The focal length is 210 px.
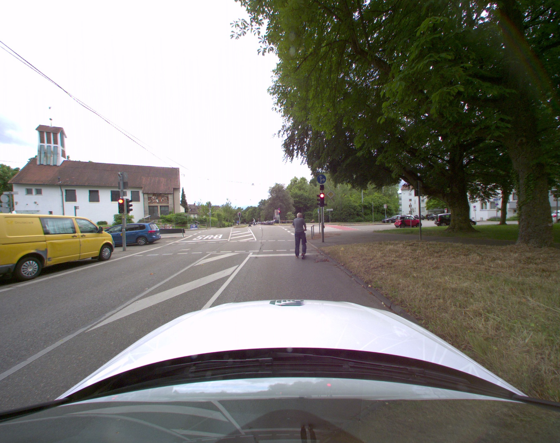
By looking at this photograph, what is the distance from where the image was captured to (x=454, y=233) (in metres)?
12.4

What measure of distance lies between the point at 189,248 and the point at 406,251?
10993 mm

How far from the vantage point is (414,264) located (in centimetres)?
500

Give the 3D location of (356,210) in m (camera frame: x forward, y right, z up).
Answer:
(43.26, 14.94, 1.97)

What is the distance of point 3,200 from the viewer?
50.3 feet

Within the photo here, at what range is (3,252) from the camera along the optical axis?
5.52m

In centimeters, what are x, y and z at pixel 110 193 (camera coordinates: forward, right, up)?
(4133, -3427, 510)

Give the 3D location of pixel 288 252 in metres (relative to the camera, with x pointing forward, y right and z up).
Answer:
(9.83, 0.22, -1.50)

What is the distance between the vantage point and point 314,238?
15.7 meters

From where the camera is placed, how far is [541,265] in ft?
13.7

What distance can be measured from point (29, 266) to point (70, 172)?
49060 millimetres

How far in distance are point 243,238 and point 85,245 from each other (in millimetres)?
9935

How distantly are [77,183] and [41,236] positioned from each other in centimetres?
4499

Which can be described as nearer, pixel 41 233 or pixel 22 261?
pixel 22 261

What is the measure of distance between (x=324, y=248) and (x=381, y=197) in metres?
40.8

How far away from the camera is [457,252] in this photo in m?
6.16

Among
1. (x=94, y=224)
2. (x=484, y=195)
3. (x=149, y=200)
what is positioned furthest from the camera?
(x=149, y=200)

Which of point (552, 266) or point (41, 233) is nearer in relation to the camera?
point (552, 266)

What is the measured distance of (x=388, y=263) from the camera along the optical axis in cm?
552

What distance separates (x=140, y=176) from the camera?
4545 cm

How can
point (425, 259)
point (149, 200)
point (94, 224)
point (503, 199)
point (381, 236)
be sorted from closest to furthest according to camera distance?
1. point (425, 259)
2. point (94, 224)
3. point (381, 236)
4. point (503, 199)
5. point (149, 200)

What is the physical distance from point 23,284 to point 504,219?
51281 millimetres
